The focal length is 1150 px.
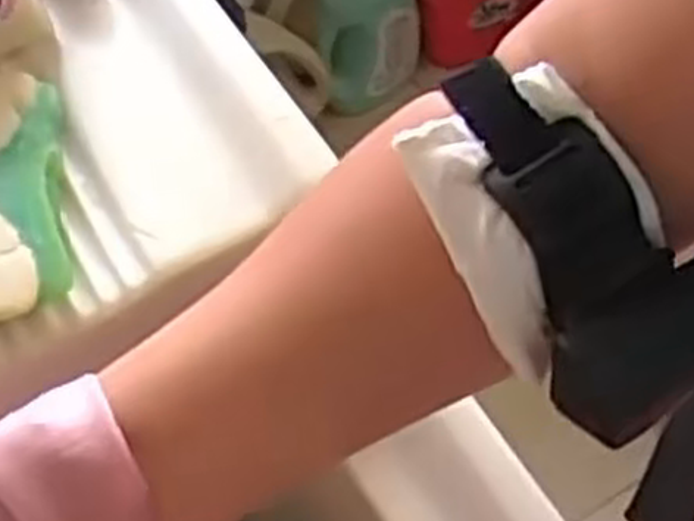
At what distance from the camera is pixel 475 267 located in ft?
1.097

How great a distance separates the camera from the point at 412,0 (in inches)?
66.22

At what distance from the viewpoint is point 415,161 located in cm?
33.3

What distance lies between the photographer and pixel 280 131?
472mm

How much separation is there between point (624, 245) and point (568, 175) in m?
0.027

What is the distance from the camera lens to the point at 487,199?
0.337 meters

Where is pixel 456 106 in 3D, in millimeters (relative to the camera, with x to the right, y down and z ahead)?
(34, -49, 357)

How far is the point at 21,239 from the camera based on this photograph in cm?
44.3

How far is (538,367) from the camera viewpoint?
0.356m

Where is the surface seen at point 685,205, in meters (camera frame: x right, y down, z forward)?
(0.103, -0.017, 0.349)

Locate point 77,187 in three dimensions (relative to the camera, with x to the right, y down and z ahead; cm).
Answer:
(-11.0, -3.1, 47.1)

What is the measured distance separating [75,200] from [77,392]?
5.15 inches

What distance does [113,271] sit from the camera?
44.9cm

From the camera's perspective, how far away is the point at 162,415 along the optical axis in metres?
0.348
